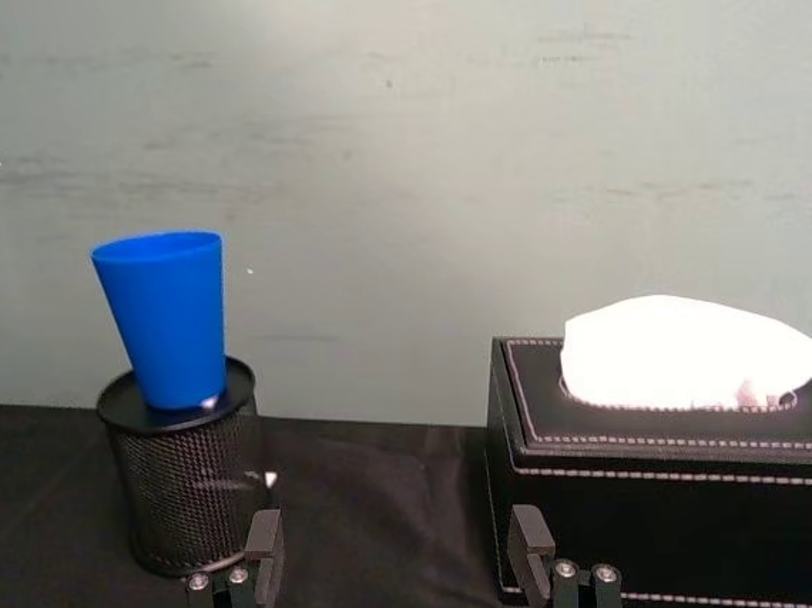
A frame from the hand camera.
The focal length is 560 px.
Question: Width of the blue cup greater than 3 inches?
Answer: nope

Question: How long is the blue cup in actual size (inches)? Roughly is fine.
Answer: It measures roughly 4 inches.

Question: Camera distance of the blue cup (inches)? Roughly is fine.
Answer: 10 inches or so.

